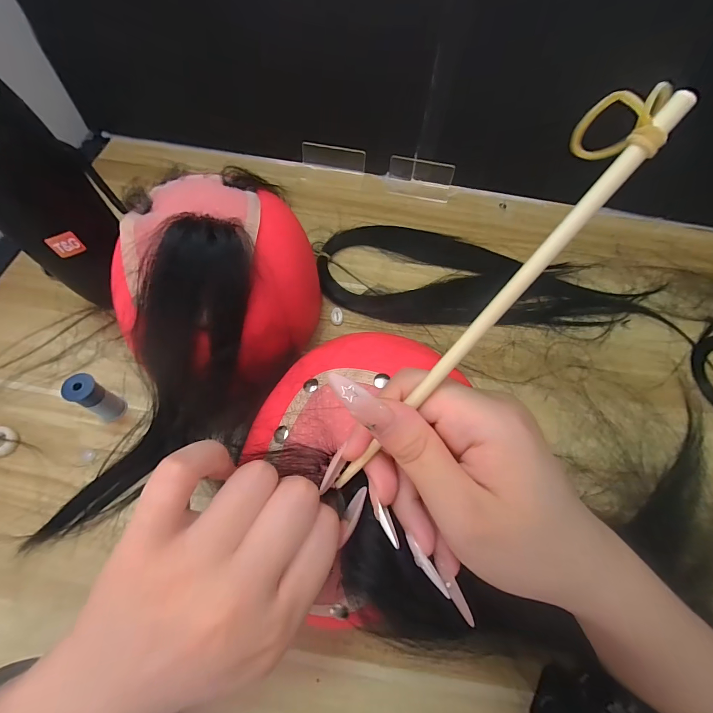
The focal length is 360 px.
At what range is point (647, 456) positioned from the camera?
303mm

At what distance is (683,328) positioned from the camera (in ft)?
1.241

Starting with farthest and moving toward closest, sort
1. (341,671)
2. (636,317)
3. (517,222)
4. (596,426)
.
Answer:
1. (517,222)
2. (636,317)
3. (596,426)
4. (341,671)

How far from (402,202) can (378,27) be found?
1.081 feet

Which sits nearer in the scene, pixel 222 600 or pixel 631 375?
pixel 222 600

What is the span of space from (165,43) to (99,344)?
0.443 meters

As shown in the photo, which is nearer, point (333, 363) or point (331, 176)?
point (333, 363)

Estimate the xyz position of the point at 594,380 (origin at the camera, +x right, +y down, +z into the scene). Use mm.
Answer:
(228, 23, 342)

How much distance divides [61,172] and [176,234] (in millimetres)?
109

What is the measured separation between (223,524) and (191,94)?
64.1 centimetres

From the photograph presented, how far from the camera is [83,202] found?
0.891 feet

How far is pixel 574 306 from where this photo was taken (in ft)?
1.268

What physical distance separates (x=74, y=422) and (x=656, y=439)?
1.626 feet

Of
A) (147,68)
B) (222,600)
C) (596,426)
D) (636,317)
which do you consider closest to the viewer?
(222,600)

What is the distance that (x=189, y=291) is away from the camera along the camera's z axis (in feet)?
0.785

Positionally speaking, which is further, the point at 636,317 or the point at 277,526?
the point at 636,317

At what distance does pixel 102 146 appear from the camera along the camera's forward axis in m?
0.464

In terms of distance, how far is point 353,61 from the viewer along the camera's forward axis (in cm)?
57.2

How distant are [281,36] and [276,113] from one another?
0.099m

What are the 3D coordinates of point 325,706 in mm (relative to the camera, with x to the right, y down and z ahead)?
(-19, 219, 222)

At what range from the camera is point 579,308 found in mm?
386

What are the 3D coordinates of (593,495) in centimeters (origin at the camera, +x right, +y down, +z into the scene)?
(19.4, 11.4, 29.2)

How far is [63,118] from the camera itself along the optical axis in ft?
1.409
